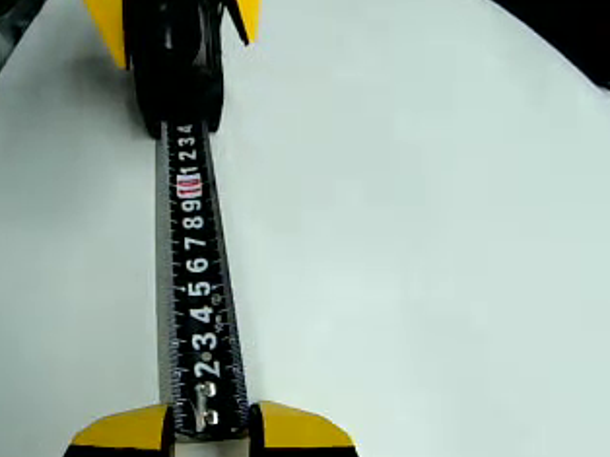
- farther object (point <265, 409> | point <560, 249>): point <560, 249>
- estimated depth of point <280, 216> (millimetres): 182
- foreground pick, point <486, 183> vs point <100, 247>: point <100, 247>
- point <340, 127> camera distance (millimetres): 225
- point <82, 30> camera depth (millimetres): 266
